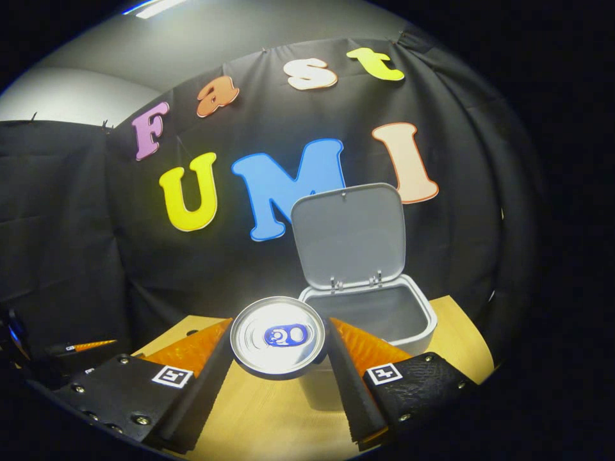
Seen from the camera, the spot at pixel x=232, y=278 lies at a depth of 648 millimetres.
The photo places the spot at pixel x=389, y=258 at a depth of 351 millimetres.
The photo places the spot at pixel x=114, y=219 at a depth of 625 millimetres.
